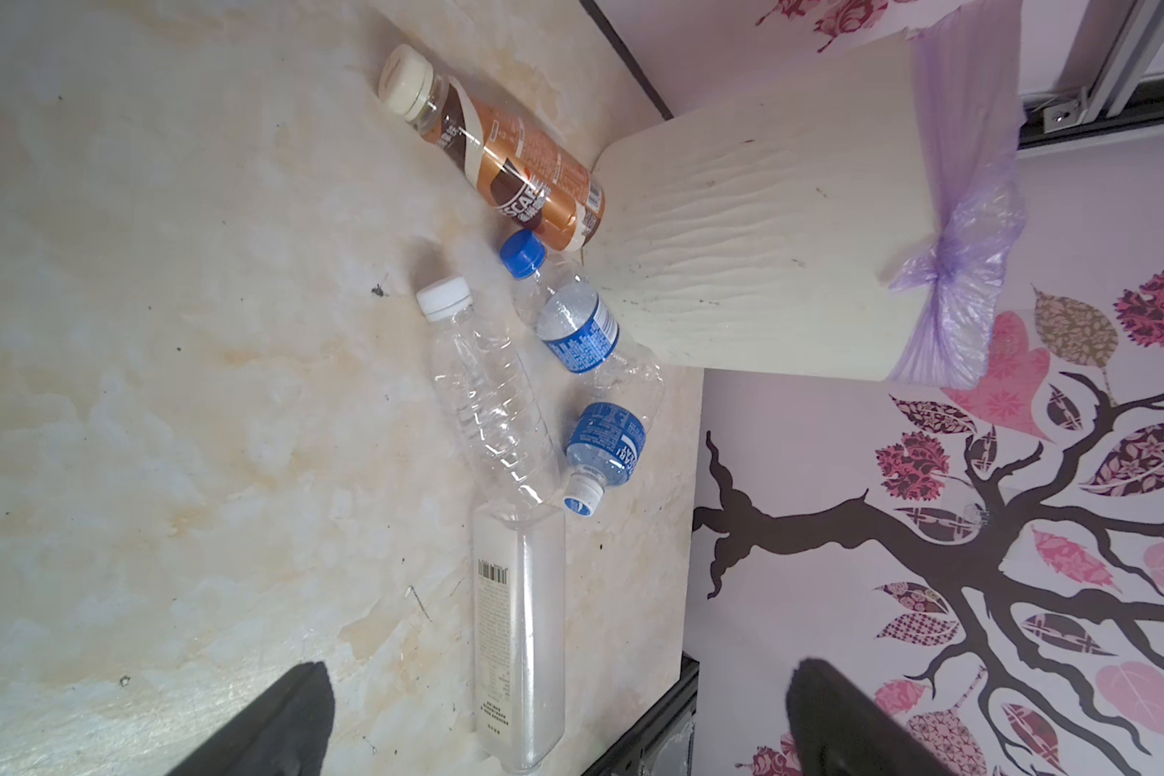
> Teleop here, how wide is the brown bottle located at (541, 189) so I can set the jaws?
0.047 meters
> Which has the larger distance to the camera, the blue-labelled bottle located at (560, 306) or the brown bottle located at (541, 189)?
The blue-labelled bottle
